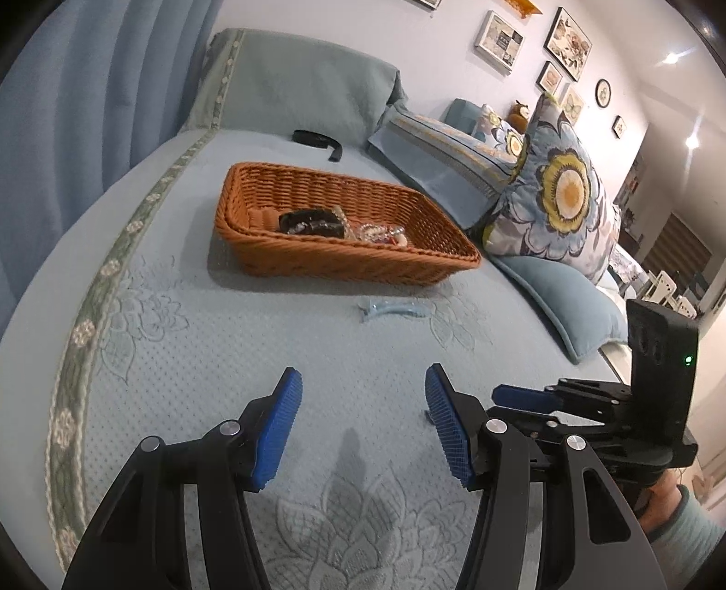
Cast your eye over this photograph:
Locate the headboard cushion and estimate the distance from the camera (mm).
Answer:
(309, 84), 871 mm

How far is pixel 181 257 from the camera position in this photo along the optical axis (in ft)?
0.814

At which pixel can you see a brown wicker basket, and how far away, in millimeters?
(318,254), 245 millimeters

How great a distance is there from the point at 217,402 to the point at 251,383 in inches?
1.16

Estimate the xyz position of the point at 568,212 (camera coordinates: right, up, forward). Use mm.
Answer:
(431, 175, 462)

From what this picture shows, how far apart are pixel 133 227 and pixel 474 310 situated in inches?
17.69

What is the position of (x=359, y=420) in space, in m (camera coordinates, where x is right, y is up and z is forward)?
(-0.003, -0.088, 0.186)

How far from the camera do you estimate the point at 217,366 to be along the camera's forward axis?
18.0 centimetres

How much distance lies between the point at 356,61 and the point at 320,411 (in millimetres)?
1257

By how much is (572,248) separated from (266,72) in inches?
45.51

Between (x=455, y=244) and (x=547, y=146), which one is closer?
(x=455, y=244)

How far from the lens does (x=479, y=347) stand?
292mm

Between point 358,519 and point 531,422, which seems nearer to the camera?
point 358,519

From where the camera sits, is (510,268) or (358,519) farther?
(510,268)

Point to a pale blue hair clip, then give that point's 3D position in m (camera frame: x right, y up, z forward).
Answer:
(392,311), at (0.029, -0.016, 0.285)

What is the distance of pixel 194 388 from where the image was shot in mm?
160

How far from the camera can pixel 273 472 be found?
71mm

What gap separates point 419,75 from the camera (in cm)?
109.4

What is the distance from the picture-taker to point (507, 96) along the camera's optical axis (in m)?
1.243

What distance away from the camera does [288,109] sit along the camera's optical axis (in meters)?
0.894

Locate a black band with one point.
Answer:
[318, 140]
